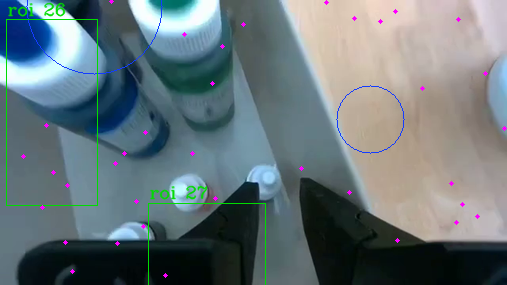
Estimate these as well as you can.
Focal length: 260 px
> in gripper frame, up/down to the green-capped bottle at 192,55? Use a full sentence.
Aligning the fingers with the green-capped bottle at 192,55, as seen in the wrist camera, takes a vertical move of 53 millimeters up.
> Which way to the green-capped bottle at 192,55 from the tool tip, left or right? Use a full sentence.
Compared with the jaws, the green-capped bottle at 192,55 is off to the left.
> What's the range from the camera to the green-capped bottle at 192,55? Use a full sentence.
In camera coordinates, the green-capped bottle at 192,55 has a depth of 87 millimeters.
